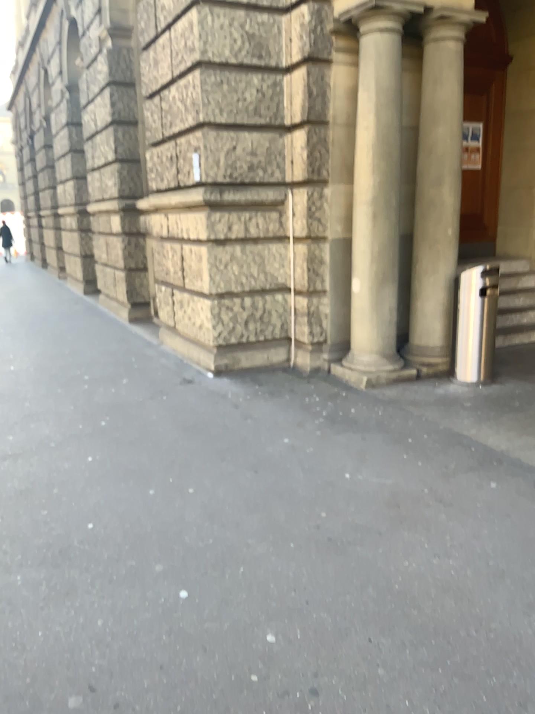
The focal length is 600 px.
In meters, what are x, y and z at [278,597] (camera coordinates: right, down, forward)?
(0.05, 1.02, 2.47)

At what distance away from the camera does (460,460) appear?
3.76 m

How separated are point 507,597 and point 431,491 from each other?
959 millimetres

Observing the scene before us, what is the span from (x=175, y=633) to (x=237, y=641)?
238 mm

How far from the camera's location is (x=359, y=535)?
2.93m

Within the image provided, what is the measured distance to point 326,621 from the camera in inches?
91.1

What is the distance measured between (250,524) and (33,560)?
3.42ft

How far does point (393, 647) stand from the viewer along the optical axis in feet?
7.15

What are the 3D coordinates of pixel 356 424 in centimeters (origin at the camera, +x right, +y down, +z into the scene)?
(67, 56, 446)

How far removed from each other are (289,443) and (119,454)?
114cm

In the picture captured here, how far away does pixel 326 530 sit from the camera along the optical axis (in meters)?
2.99

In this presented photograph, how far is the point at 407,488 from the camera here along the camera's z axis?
3.42m

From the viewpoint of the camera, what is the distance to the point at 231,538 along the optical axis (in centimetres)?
292

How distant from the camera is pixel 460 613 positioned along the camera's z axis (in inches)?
92.4

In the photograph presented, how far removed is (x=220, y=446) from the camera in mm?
4078

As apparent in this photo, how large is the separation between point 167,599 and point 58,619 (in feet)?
1.39

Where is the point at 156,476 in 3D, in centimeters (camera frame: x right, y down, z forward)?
(-67, 77, 362)
